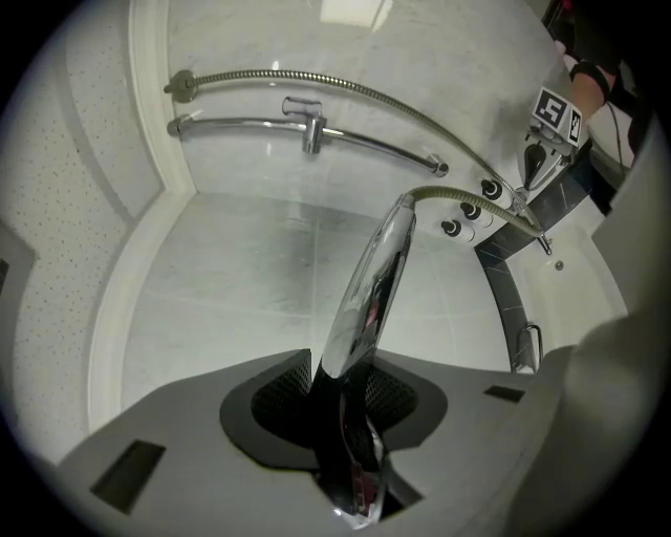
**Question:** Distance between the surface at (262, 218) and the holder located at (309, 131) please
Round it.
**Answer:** It's about 0.25 m.

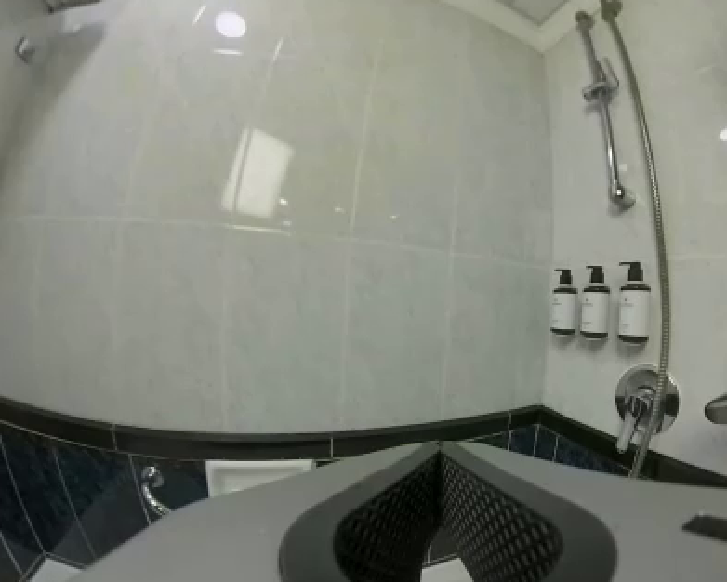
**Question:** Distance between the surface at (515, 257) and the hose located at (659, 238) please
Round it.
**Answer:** It's about 0.35 m.

